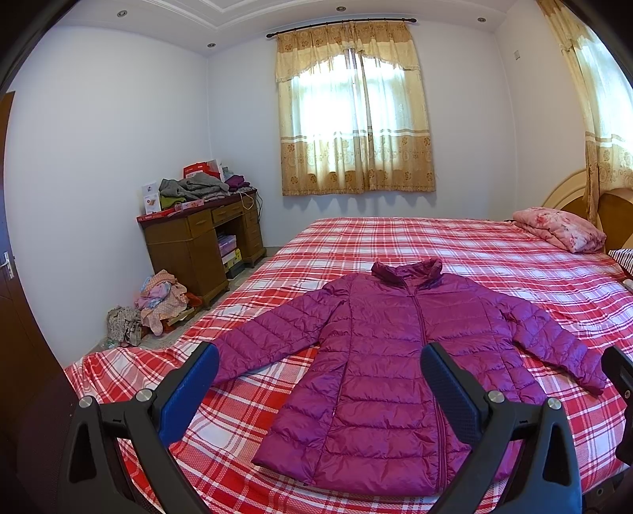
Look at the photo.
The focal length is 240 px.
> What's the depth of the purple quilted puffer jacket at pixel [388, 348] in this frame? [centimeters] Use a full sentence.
The range from the camera to the purple quilted puffer jacket at pixel [388, 348] is 40.4 centimeters.
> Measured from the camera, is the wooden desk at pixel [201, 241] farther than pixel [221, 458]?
yes
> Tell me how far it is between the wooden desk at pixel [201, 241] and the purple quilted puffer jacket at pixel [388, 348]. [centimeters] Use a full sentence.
The direct distance between the wooden desk at pixel [201, 241] and the purple quilted puffer jacket at pixel [388, 348] works out to 162.8 centimeters.
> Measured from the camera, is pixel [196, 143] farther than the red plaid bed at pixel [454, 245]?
yes
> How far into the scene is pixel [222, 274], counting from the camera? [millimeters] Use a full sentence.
The distance from the camera to pixel [222, 274] is 1894 millimeters.
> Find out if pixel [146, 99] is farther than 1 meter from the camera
yes
